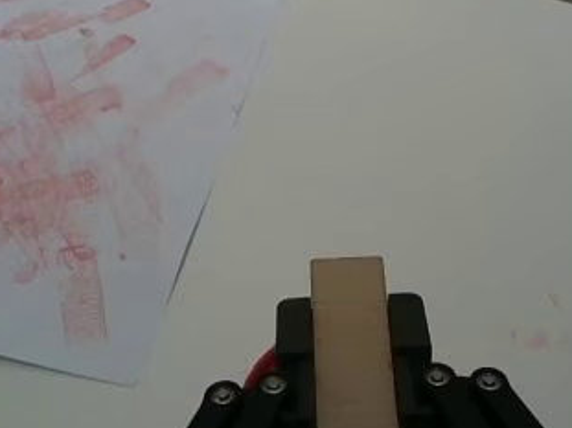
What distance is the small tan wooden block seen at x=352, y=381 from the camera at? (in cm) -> 15 centimeters
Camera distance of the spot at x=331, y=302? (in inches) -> 6 inches
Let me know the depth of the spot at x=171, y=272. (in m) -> 0.25 meters
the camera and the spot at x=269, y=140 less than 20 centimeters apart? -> no
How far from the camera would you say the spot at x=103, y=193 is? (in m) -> 0.26 meters
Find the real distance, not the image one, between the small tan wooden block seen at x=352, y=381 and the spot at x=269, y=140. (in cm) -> 14 centimeters
